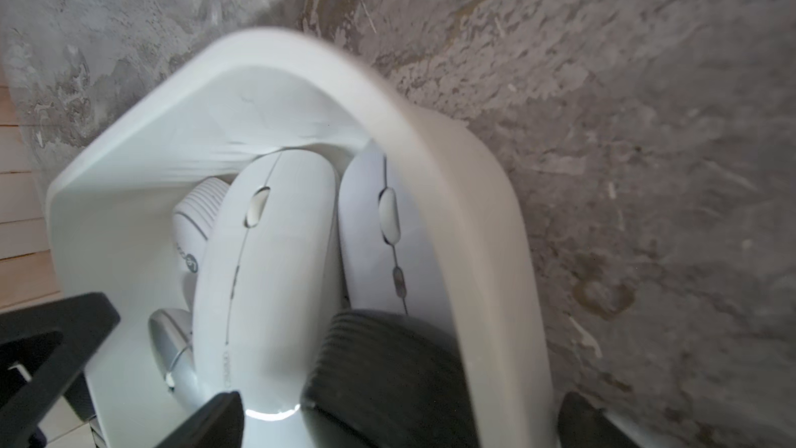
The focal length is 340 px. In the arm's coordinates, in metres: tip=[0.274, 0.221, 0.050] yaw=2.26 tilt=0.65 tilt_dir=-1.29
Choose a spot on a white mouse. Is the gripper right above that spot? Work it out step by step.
White mouse: pixel (269, 283)
Spot straight below the gripper: (460, 344)
Error right in the image ≈ -0.049 m
Error up in the image ≈ 0.025 m
Image right, in the arm's axes = (cos(yaw), sin(yaw)) = (cos(2.26), sin(2.26)) = (-0.636, 0.772)
Image up, in the arm's axes = (-sin(yaw), cos(yaw)) = (-0.772, -0.636)
Move = error right × image right + error up × image up = -0.049 × (-0.636, 0.772) + 0.025 × (-0.772, -0.636) = (0.012, -0.054) m
Goal = tip + move = (0.274, 0.221) + (0.012, -0.054) = (0.286, 0.167) m
Length of the move = √(0.012² + (-0.054)²) = 0.055 m
Lined up (within 0.02 m)? 0.055 ≥ 0.02, so no
